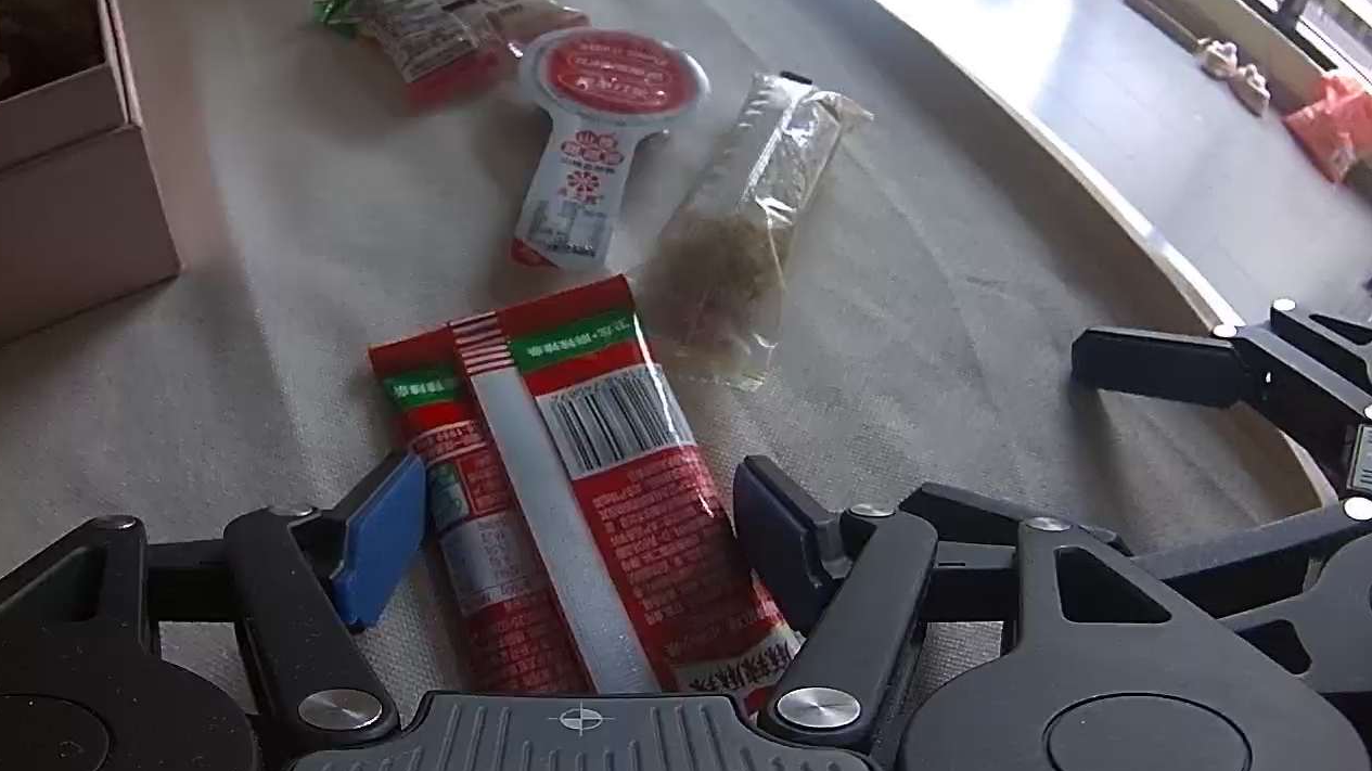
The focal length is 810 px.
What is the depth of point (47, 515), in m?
0.146
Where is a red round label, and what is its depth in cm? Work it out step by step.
Position in the image: (619, 73)
Opposite edges: (541, 70), (694, 76)
Span in pixels = √((694 − 541)² + (76 − 70)²) = 153 px
Actual span ≈ 4.9 cm
Distance from the camera = focal length × actual span ÷ span in pixels = 810 × 4.9 ÷ 153 = 25.9 cm
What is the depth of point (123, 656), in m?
0.062
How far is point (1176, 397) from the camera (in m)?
0.181
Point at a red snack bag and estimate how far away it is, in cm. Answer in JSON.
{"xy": [517, 631], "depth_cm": 13.2}
